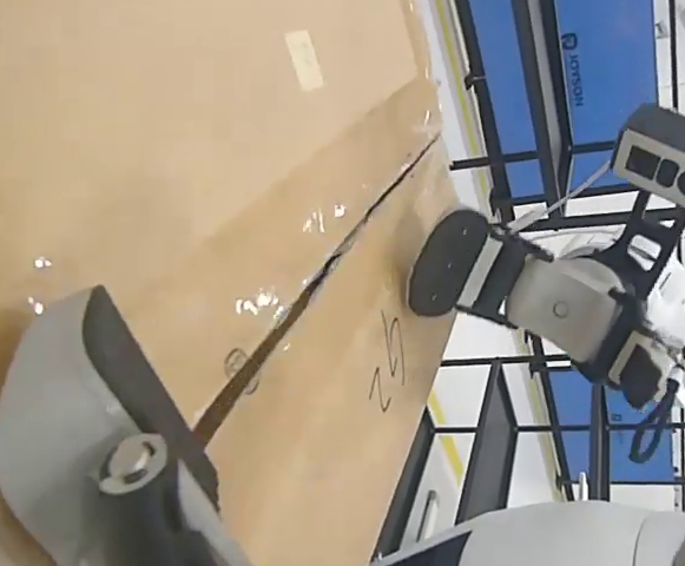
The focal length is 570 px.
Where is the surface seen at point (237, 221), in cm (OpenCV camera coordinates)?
(-2.9, -1.7, 16.9)

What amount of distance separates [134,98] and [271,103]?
5.6cm

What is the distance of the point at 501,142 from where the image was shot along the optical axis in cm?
317.8

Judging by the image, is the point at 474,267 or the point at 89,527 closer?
the point at 89,527

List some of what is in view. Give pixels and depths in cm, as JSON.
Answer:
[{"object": "blue panel", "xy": [612, 8], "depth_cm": 252.9}]

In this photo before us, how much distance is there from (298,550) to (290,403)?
0.164 ft

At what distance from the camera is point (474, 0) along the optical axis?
9.008ft

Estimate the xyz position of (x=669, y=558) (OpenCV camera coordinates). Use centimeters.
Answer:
(28.5, 24.6, 44.4)

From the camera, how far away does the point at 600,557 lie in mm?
481

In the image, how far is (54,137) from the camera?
0.389 feet

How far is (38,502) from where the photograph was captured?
8.7cm

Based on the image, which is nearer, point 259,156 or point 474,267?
point 259,156

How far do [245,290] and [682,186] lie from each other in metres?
0.227

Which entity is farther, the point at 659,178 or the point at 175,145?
the point at 659,178

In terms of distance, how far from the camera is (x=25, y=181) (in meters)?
0.113

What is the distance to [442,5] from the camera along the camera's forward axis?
2.960 meters

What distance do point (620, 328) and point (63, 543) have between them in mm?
265

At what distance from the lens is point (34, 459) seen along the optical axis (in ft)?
0.291
